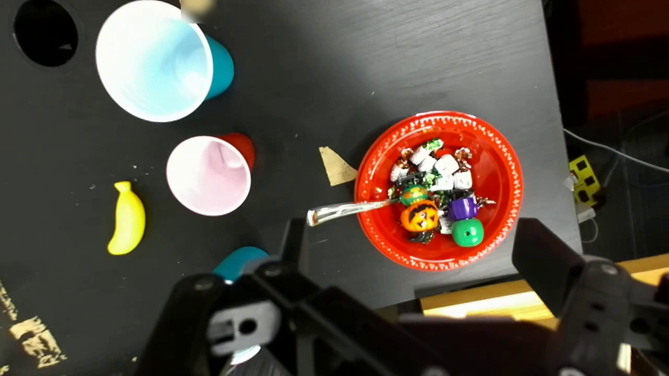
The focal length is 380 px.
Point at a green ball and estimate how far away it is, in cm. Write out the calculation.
Location: (468, 227)
Edge pixels: (452, 235), (482, 231)
Apparent size = √((482 - 452)² + (235 - 231)²) = 30 px
Actual size ≈ 3.2 cm
Depth = focal length · actual size / apparent size = 380 · 3.2 / 30 = 40.5 cm
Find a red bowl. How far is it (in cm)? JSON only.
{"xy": [463, 131], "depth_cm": 39.3}
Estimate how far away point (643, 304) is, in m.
0.11
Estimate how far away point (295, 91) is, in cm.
43.4
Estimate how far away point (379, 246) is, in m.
0.42
